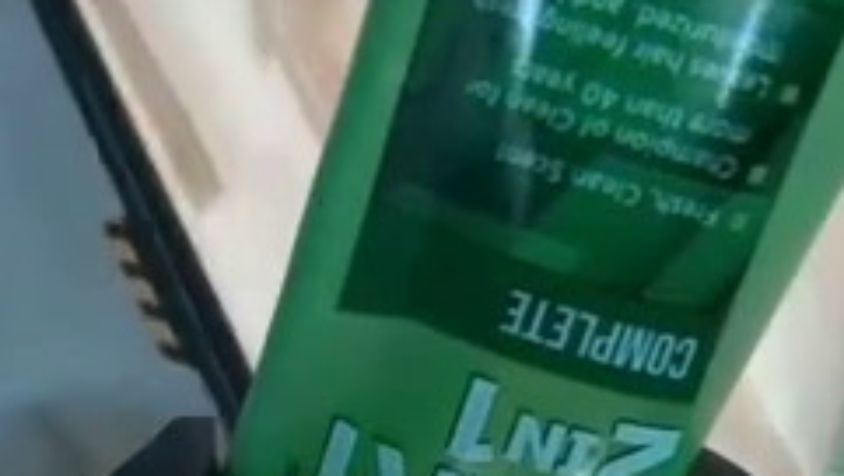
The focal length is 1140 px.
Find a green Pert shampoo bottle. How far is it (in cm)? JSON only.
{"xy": [621, 155], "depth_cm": 7.1}
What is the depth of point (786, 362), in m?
0.28
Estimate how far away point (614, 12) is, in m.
0.07
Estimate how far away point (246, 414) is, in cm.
8.9
